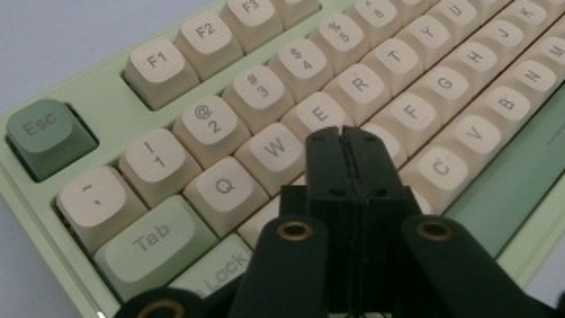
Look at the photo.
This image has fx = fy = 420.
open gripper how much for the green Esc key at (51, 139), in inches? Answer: 0.7 in.
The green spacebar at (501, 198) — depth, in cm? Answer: 12.6 cm.
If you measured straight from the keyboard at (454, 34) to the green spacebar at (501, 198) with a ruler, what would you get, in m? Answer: 0.068 m.
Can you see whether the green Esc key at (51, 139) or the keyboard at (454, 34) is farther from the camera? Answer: The keyboard.
